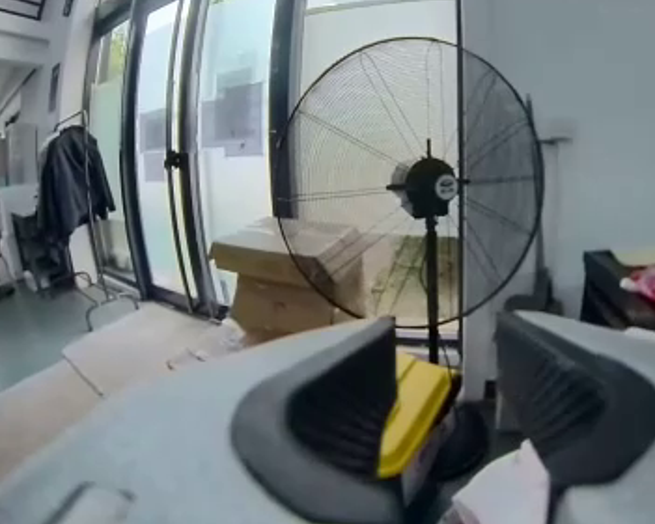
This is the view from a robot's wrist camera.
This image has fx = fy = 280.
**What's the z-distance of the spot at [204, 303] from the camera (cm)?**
221.1

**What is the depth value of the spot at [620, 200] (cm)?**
65.2

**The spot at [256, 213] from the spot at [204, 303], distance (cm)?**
86.3

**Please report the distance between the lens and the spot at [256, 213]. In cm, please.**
179.1

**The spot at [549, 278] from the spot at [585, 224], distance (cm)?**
25.4

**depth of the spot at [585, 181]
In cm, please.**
69.7

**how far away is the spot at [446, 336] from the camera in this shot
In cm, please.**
151.5

